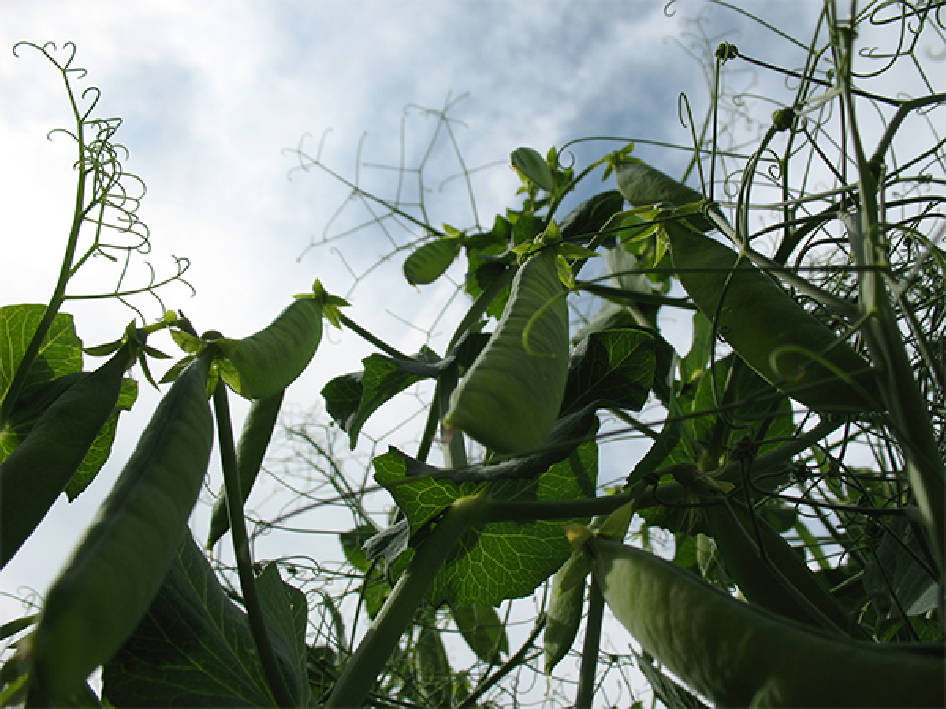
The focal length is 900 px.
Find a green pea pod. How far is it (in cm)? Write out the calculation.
Position in the image: (128, 542)
Endpoints: (49, 697), (207, 360)
Size in the image = √((207 - 49)² + (697 - 360)²) = 372 px
Actual size ≈ 7.2 cm
Depth = focal length · actual size / size in the image = 900 · 7.2 / 372 = 17.4 cm
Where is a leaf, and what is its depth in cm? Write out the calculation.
Position in the image: (497, 541)
Endpoints: (412, 528), (585, 520)
Size in the image = √((585 - 412)² + (528 - 520)²) = 173 px
Actual size ≈ 5.4 cm
Depth = focal length · actual size / size in the image = 900 · 5.4 / 173 = 28.1 cm
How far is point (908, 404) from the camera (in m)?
0.182
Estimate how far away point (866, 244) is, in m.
0.186
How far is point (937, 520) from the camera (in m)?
0.177
